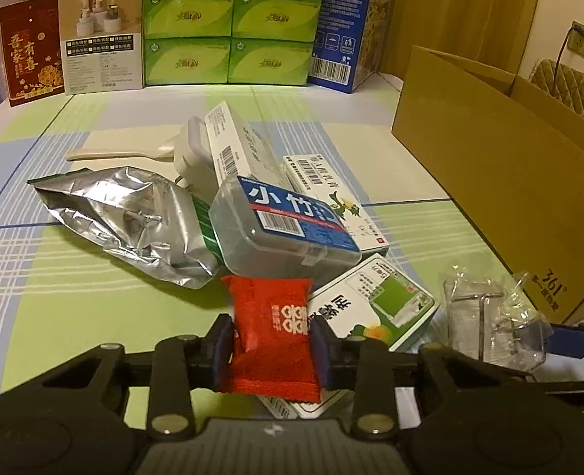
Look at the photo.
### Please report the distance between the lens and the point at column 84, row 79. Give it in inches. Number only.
16.8

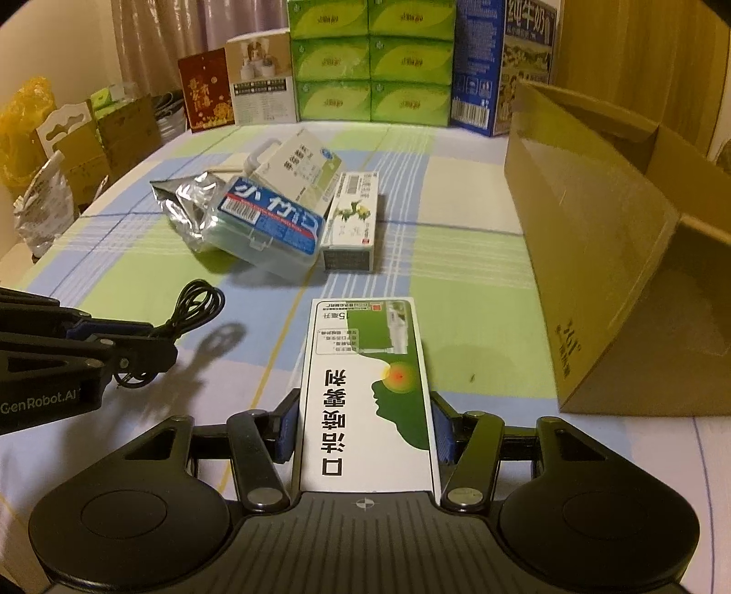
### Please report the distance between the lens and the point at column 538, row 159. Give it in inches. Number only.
9.4

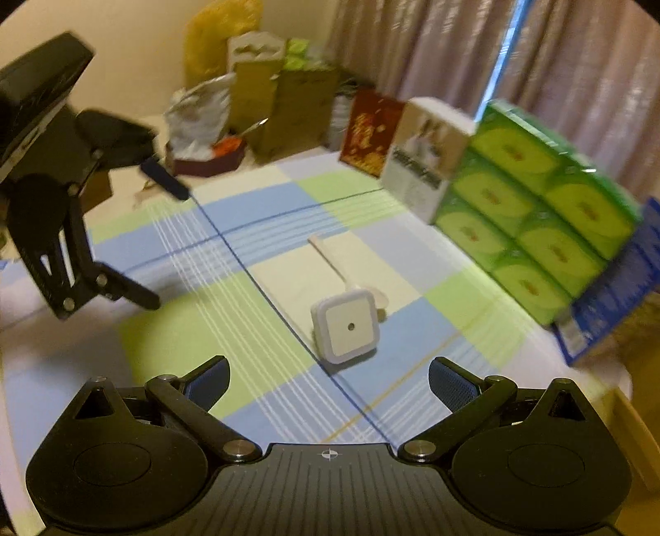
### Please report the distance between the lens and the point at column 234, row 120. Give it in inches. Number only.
42.1

